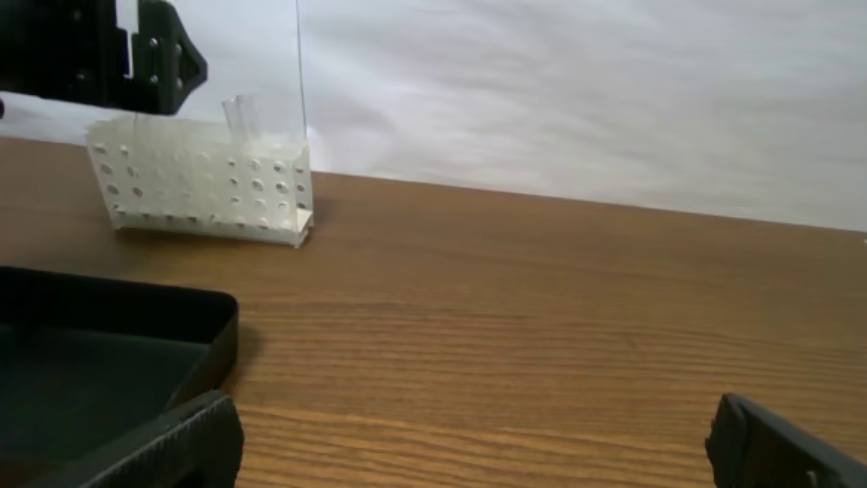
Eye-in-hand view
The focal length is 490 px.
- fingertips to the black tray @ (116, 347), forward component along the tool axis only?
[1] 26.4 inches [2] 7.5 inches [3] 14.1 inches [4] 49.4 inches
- 2
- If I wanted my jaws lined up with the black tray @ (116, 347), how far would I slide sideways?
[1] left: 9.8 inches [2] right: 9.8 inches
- 1
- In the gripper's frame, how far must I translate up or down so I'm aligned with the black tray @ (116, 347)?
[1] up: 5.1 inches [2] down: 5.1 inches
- 2
